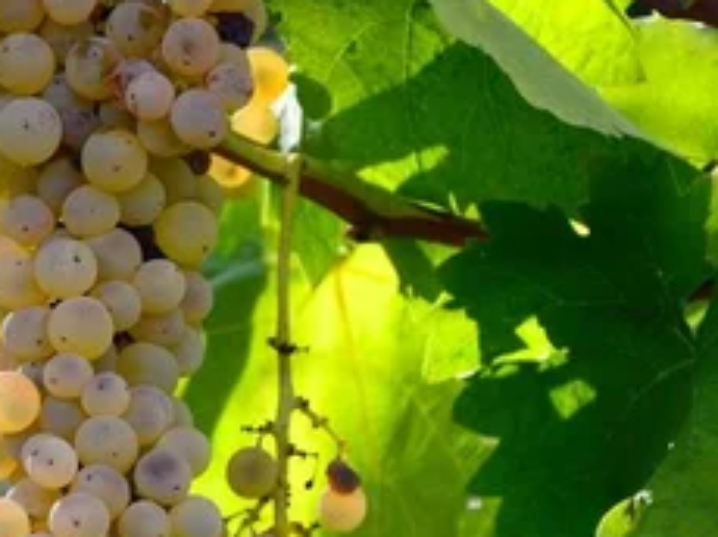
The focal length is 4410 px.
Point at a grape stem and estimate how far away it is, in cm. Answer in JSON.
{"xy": [285, 348], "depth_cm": 107.0}
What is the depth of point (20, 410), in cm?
93.8
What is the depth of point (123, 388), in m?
0.942
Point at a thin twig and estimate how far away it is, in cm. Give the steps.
Position in the image: (354, 201)
Opposite edges: (220, 148), (479, 241)
Span in the image = √((479 − 220)² + (241 − 148)²) = 275 px
Physical span ≈ 7.3 cm
Depth = focal length × physical span / span in the image = 4410 × 7.3 / 275 = 117.1 cm
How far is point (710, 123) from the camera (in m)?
1.133
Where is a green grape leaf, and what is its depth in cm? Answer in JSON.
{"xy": [394, 479], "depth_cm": 127.1}
